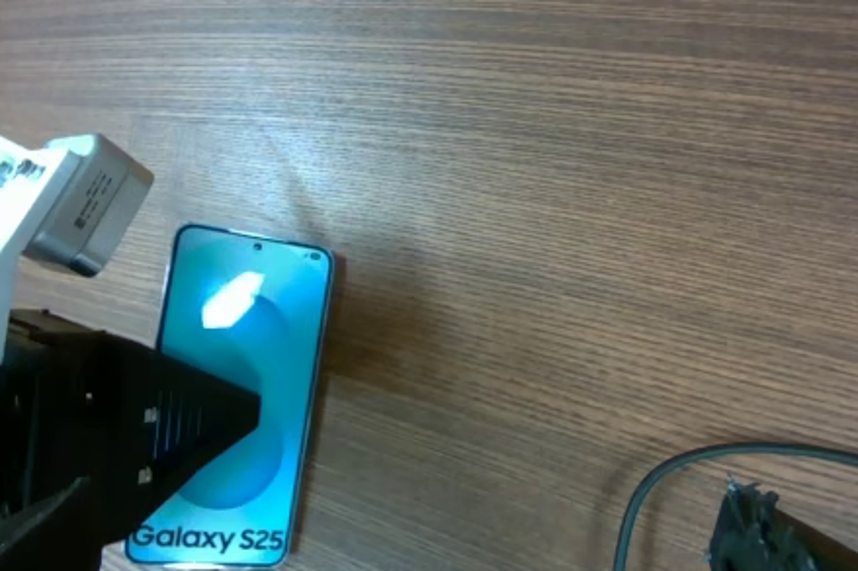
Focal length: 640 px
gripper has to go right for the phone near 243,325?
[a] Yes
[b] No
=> [b]
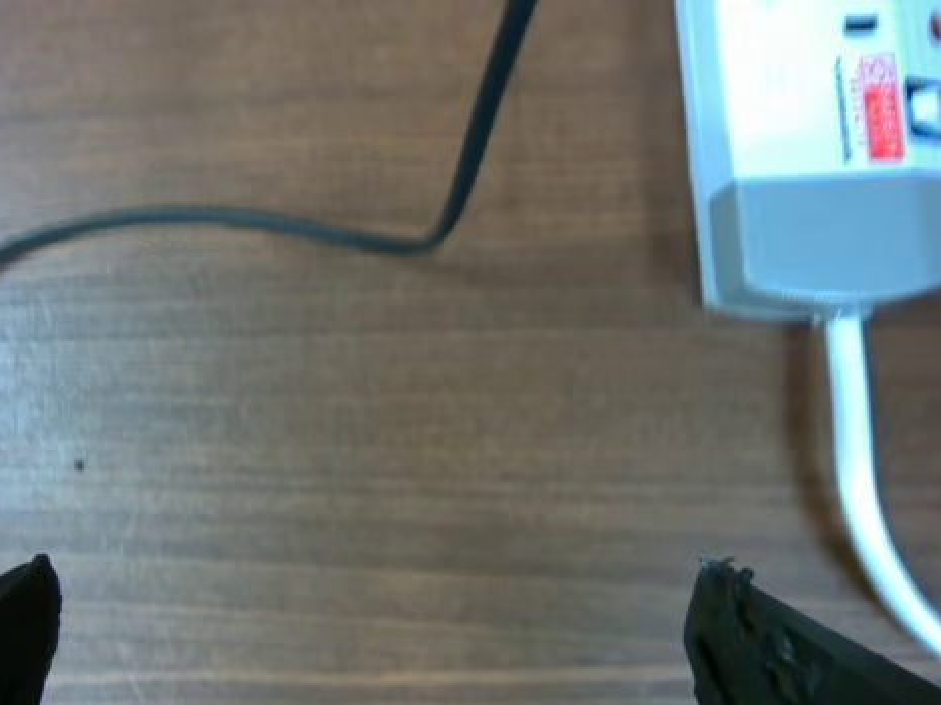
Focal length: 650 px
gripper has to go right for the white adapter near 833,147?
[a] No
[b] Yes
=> [b]
